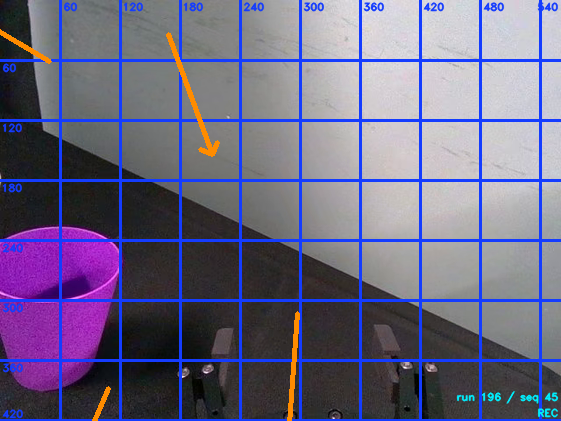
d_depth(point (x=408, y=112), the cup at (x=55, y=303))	17.4 inches.
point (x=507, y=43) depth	20.6 inches.
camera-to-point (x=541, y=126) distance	21.6 inches.
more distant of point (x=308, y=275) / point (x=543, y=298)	Point (x=543, y=298).
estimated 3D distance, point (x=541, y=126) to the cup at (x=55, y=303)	26.6 inches.
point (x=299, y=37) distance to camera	24.3 inches.
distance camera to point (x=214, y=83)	27.5 inches.
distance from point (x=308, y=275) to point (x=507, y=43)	18.7 inches.
